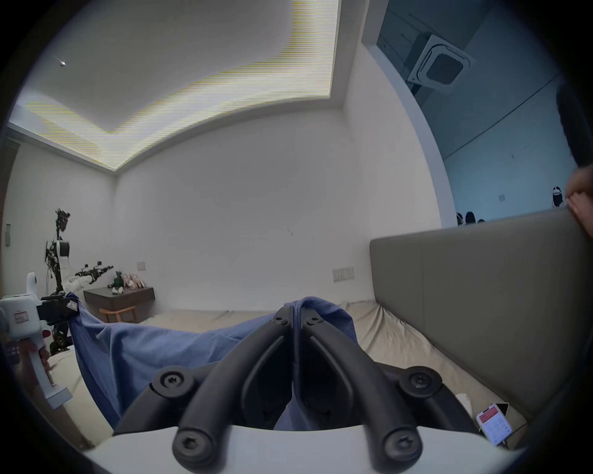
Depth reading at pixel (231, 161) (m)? 1.50 m
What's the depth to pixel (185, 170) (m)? 1.55 m
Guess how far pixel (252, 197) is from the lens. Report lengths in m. 1.47 m
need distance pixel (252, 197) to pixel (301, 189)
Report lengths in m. 0.43 m
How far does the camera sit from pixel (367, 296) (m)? 1.35 m
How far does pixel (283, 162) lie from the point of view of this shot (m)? 1.46 m
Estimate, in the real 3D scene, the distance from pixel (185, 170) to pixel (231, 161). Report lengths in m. 0.56 m
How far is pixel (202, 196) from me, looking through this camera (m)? 1.51 m
